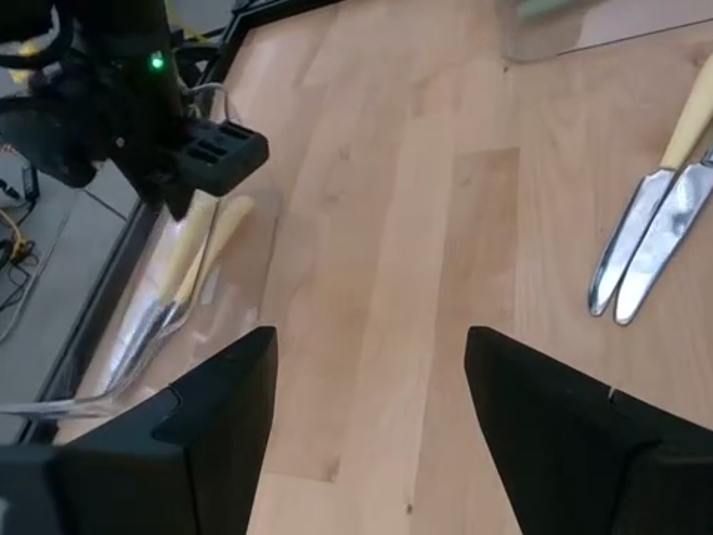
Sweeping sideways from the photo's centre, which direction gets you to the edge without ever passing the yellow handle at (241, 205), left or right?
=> Right.
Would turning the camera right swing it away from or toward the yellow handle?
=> Away from.
